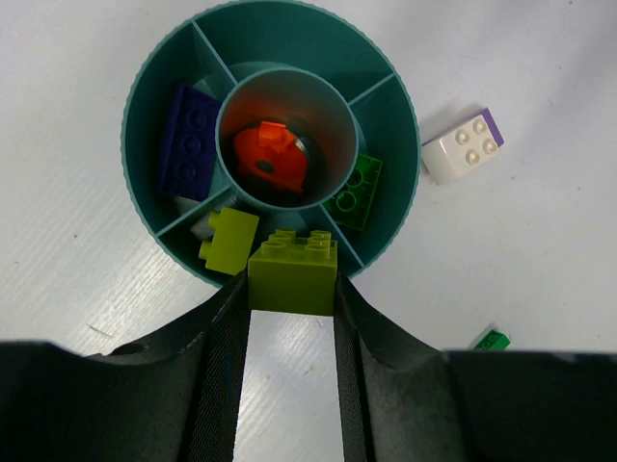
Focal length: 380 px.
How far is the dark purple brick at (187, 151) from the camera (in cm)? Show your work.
Actual size ≈ 6.4 cm
Opposite edges: (179, 197), (199, 91)
Size in the image = √((199 - 179)² + (197 - 91)²) = 108 px
Depth = focal length · actual size / size in the image = 380 · 6.4 / 108 = 22.5 cm
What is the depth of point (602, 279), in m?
0.339
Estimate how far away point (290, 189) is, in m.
0.221
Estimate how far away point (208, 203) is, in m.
0.181
